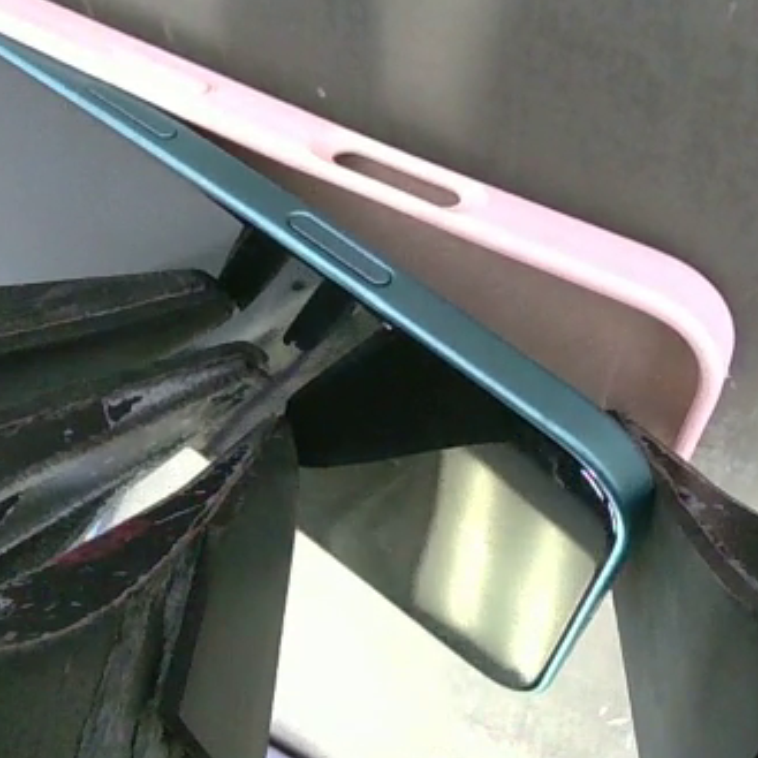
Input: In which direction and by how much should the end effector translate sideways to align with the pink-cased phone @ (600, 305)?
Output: right 2.0cm
